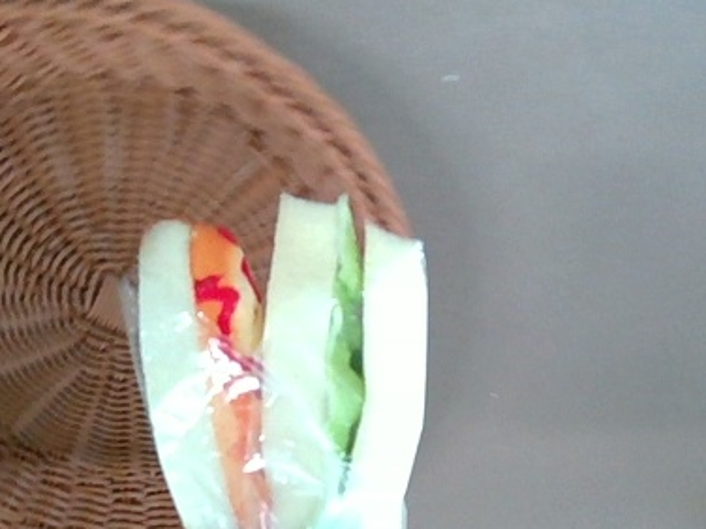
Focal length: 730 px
How far is the sandwich at column 284, row 377 from me, looking through this camera (metres)?

0.132

Quick one: depth of the point at column 306, row 434 (metres)?

0.130

Estimate the distance between the camera and the point at column 487, row 272. Use metres.

0.375

I want to know how far the sandwich at column 284, row 377 is from the point at column 402, row 323. Use metres.

0.024

Under 0.5 meters from the camera, the point at column 432, row 184? Answer yes or no.

yes

What depth would a depth sensor at the camera report for the point at column 462, row 205 (metres)?

0.364

What's the distance to the point at column 410, row 53 from the camera position (metres)?

0.342

